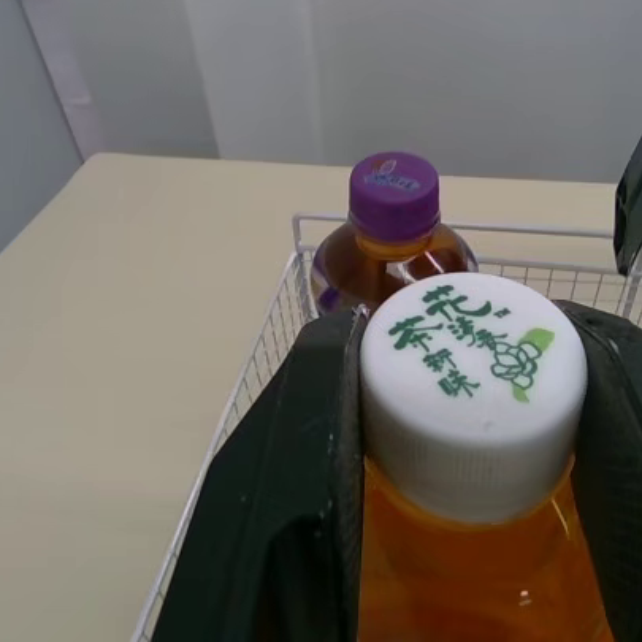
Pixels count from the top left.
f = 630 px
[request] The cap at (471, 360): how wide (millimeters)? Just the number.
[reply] 28
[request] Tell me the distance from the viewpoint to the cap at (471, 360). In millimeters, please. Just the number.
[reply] 81
